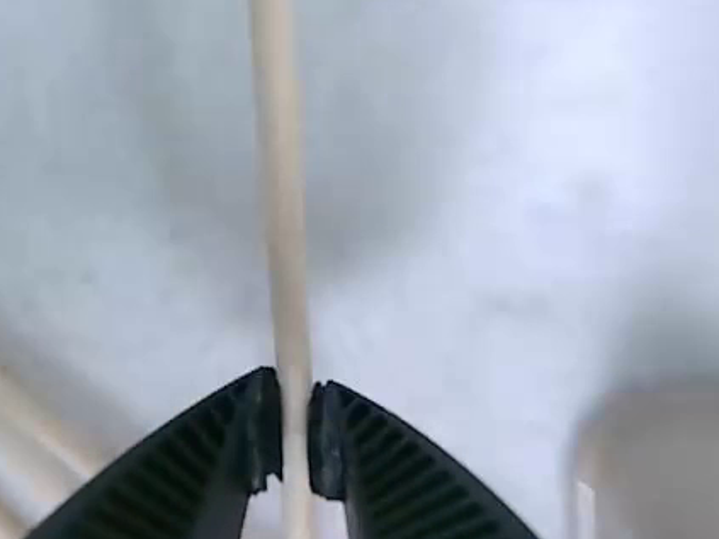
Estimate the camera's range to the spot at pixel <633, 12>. 0.137m
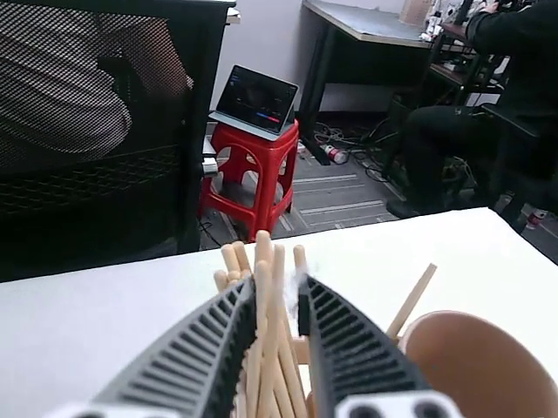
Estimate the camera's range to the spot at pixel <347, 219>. 1.767m
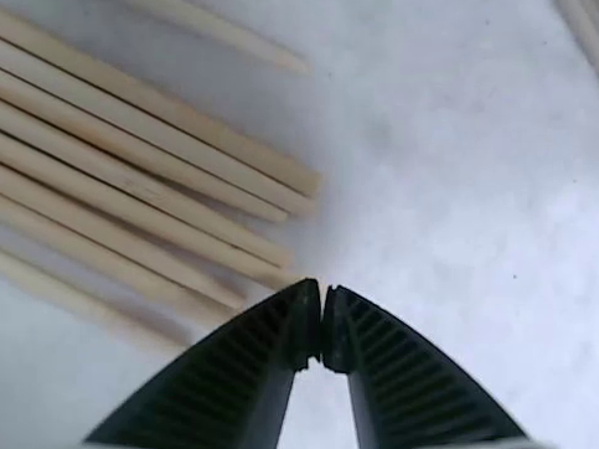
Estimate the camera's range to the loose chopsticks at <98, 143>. 0.136m
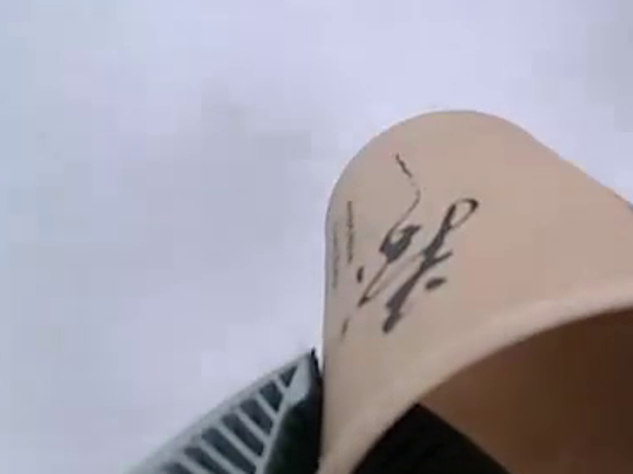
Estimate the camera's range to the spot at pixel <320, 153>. 0.325m
